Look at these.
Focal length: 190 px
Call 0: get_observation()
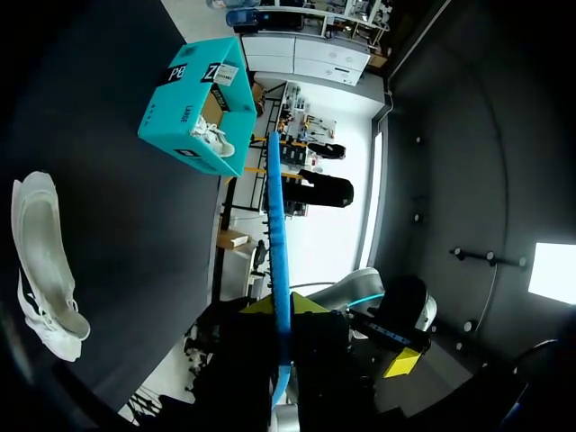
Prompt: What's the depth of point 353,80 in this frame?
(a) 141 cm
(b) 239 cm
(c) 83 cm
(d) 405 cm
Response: b

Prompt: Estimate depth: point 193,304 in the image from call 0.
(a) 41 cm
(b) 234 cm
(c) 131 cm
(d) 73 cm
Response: d

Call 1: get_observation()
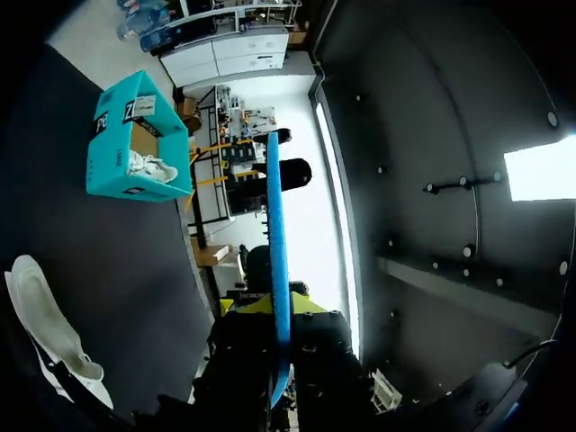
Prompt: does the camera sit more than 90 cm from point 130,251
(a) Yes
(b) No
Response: b

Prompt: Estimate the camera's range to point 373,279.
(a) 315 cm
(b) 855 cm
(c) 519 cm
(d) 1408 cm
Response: a

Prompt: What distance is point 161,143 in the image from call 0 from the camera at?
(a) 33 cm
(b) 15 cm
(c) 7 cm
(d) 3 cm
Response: a

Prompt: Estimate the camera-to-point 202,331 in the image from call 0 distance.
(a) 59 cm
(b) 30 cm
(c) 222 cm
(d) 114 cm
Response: c

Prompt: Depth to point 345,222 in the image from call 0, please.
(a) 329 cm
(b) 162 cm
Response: a

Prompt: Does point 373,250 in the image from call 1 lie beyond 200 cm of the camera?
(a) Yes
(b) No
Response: a

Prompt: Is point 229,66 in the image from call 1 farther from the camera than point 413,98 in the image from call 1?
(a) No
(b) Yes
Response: b

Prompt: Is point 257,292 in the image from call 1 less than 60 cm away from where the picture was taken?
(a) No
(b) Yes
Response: b

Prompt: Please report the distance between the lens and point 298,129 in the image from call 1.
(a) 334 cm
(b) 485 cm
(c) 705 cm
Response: a

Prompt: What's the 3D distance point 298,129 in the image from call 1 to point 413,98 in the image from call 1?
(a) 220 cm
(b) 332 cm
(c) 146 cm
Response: a

